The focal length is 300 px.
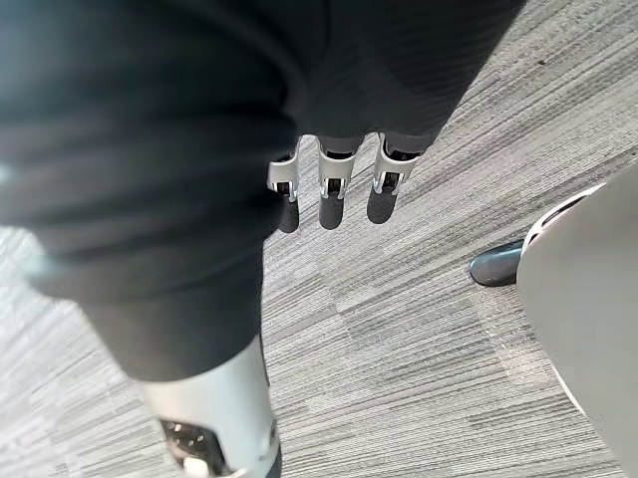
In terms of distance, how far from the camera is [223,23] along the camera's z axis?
0.04 m

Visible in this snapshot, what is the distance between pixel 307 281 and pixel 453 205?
1.091ft

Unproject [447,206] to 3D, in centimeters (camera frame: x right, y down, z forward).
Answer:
(24.2, -8.1, 53.8)

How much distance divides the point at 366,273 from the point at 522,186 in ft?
0.99

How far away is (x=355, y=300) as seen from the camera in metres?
0.63

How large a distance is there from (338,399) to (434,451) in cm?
20.3

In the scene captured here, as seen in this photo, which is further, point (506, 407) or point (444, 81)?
point (506, 407)

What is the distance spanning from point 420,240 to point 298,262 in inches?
10.52

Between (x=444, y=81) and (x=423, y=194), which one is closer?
(x=444, y=81)

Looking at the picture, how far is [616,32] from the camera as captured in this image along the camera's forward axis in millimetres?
415

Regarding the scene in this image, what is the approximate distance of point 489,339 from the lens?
52.2 cm

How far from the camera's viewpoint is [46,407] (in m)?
1.34

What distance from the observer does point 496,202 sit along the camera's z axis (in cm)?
50.3

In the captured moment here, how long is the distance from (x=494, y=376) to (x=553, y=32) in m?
0.56

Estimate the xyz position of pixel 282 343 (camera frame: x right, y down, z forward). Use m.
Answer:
(-0.068, 0.218, 0.721)

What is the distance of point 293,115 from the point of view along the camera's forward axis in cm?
6.6

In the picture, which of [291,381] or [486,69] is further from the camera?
[291,381]

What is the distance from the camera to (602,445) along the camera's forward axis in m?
0.46

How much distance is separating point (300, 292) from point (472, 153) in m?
0.43

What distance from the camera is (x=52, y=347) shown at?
4.171 ft

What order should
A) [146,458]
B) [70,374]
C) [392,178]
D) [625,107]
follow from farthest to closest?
[70,374]
[146,458]
[625,107]
[392,178]

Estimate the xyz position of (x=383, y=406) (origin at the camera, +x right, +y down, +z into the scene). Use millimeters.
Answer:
(147, 316, 616)

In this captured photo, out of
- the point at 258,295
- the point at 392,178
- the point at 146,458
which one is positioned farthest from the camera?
the point at 146,458
